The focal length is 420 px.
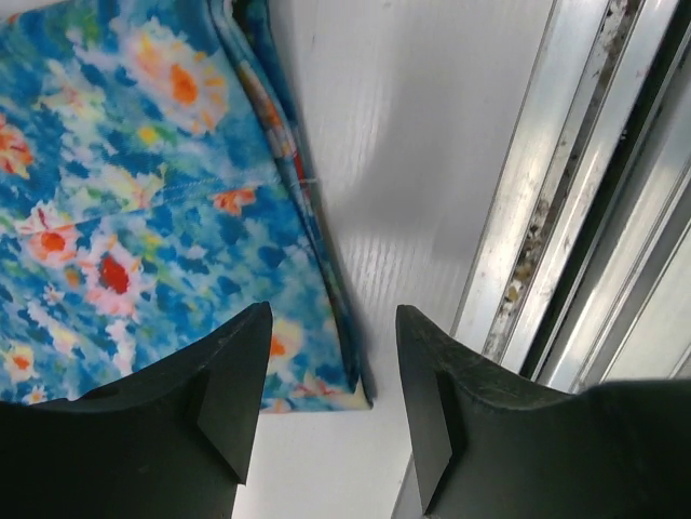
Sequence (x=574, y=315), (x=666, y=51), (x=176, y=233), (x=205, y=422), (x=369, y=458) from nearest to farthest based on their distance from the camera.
(x=205, y=422)
(x=666, y=51)
(x=574, y=315)
(x=176, y=233)
(x=369, y=458)

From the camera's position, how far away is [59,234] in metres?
0.22

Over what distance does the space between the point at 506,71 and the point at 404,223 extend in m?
0.06

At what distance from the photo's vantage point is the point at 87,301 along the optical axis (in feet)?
0.76

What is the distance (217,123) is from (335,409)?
14.1 centimetres

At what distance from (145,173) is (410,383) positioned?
0.14 meters

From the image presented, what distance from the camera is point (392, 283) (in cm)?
17.8

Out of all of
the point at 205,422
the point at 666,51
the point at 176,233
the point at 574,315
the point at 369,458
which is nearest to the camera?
the point at 205,422

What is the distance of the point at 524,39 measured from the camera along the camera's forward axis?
128 mm

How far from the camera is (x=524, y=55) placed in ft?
0.42

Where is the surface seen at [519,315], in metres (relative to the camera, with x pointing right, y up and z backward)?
(0.070, -0.020, -0.173)

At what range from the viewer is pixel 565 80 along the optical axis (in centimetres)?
13.2

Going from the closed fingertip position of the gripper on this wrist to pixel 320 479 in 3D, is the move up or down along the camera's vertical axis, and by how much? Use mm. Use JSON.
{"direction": "down", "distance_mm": 109}

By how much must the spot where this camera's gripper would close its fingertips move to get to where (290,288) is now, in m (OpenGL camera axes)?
(-0.019, 0.007, -0.032)

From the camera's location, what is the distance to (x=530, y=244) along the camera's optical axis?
0.16 m

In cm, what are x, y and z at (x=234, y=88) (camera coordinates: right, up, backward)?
(-4.0, 6.3, -14.9)

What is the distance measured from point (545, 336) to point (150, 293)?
0.19m

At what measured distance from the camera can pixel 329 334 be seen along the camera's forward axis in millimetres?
184

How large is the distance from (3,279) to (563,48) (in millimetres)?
302

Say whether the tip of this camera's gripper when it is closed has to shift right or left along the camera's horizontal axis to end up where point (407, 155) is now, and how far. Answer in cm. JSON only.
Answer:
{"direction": "right", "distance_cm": 2.7}

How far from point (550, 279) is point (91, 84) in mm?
195

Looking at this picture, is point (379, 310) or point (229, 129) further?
point (379, 310)

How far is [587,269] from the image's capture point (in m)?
0.16

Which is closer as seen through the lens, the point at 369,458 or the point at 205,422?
the point at 205,422

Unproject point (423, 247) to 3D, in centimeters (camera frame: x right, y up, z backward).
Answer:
(3.0, 0.7, -16.6)

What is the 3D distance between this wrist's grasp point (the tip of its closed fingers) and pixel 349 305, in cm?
4.0

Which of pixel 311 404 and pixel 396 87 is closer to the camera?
pixel 396 87
